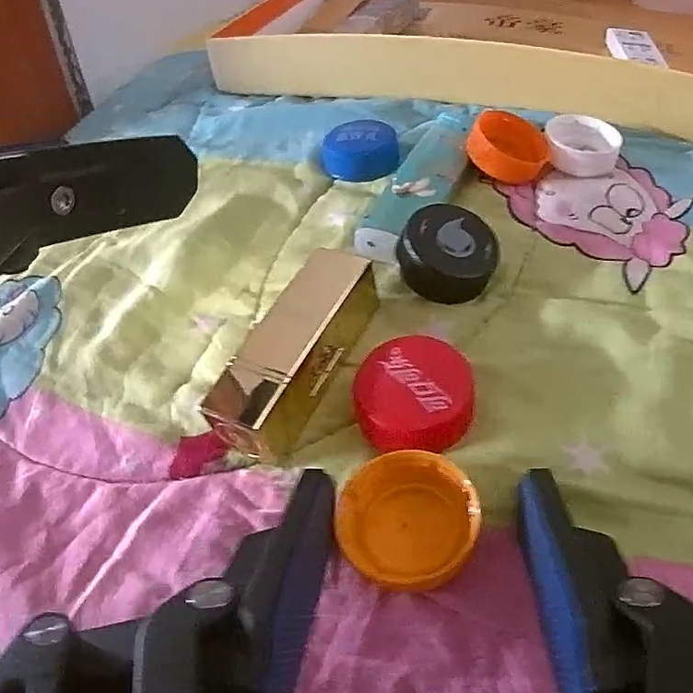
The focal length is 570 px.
Query: Someone says the blue cap @ x=361, y=148 is farther from the camera than the orange lid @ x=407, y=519. Are they right? Answer in JSON.
Result: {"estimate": "yes"}
Query: Does a band rising from the image's bottom edge touch the blue cap @ x=361, y=148 before it touches the orange lid? Answer in JSON.
Result: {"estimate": "no"}
